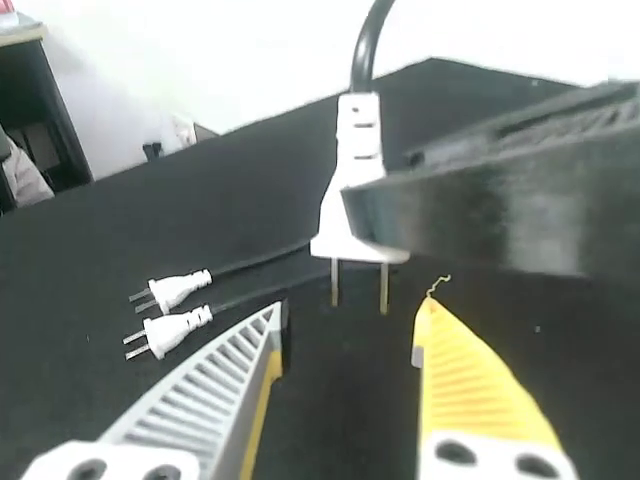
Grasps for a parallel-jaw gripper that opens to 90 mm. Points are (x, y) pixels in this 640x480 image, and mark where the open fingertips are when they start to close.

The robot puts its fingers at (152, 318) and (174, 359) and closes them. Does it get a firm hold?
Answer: Yes

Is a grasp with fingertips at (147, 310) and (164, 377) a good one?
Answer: Yes

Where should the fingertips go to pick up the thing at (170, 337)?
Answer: [[152, 370], [182, 301]]

